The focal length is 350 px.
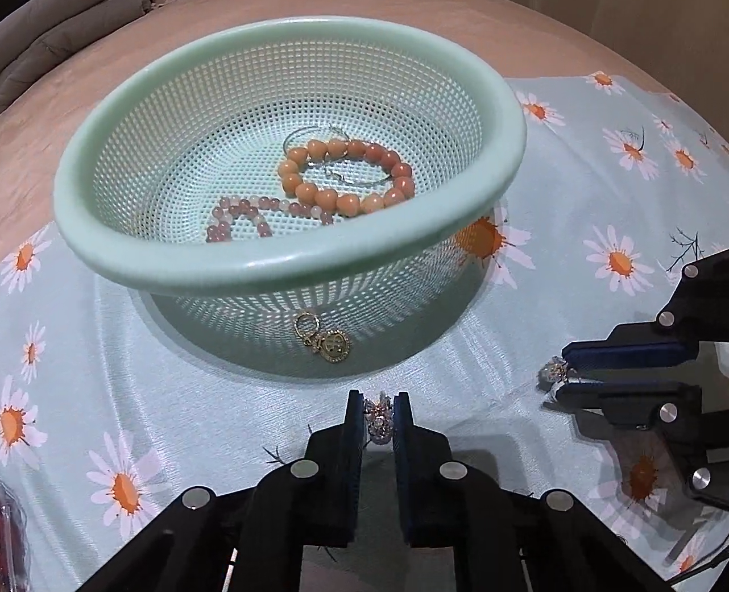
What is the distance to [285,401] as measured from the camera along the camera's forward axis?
0.136 metres

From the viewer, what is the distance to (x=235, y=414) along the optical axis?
0.431 ft

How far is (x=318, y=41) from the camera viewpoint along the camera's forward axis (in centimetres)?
18.3

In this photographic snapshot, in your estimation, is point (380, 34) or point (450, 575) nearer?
point (450, 575)

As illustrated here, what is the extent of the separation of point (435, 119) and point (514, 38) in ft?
1.084

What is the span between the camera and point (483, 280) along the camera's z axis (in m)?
0.166

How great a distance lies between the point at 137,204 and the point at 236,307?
0.083 m

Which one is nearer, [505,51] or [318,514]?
[318,514]

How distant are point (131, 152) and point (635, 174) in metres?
0.351

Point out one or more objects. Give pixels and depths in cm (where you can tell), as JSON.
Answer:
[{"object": "orange bead bracelet", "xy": [344, 175]}, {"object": "daisy cloth", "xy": [194, 378], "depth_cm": 13.7}, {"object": "sparkly earring", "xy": [379, 421], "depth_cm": 13.1}, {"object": "pink bead bracelet", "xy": [254, 218]}]

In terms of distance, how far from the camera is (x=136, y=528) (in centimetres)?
10.3

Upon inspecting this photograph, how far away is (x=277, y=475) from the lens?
0.073m

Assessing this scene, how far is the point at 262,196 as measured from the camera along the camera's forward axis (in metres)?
0.186

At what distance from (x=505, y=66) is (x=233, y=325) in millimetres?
350

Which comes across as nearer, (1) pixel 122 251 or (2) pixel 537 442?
(1) pixel 122 251

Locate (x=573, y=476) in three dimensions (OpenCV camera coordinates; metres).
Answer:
(0.091, 0.077, 0.117)

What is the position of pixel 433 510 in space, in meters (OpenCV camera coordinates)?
(0.015, 0.047, 0.066)

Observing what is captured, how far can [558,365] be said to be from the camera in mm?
131
